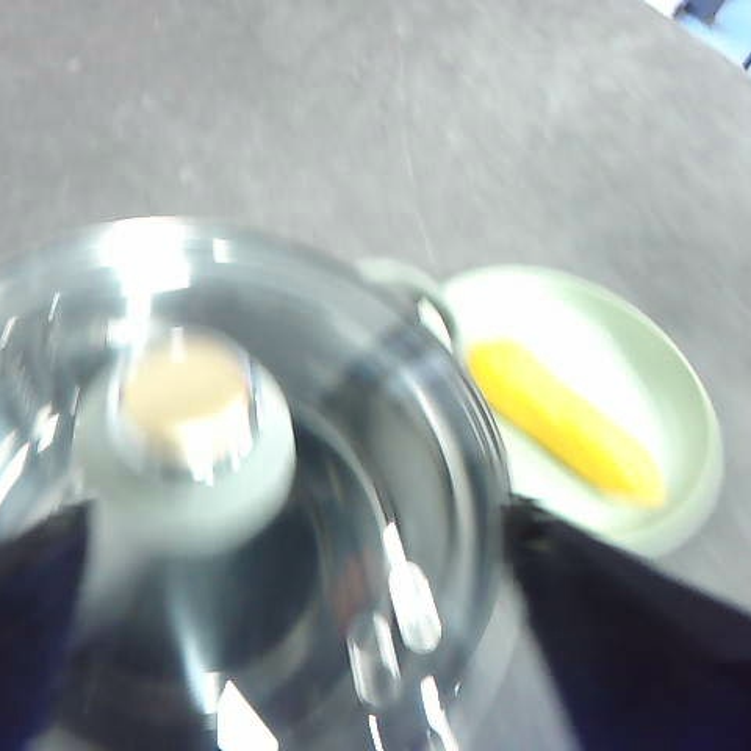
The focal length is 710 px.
### Going by the photo, to move the plate at (609, 352) to where the lid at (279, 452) is, would you go right or left? Answer in JSON.
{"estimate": "left"}

### To get to the corn in this view, which way must the lid slide, left or right? Answer in JSON.
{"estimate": "right"}

### Is the corn less wide than 0.06 m? Answer in JSON.
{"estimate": true}

### If someone dragged the lid to the plate at (609, 352), would that drag bring the object closer to the camera or farther from it? Answer in JSON.
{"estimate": "farther"}

### If the corn were pushed to the lid, would it move closer to the viewer or farther from the viewer? Answer in JSON.
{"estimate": "closer"}

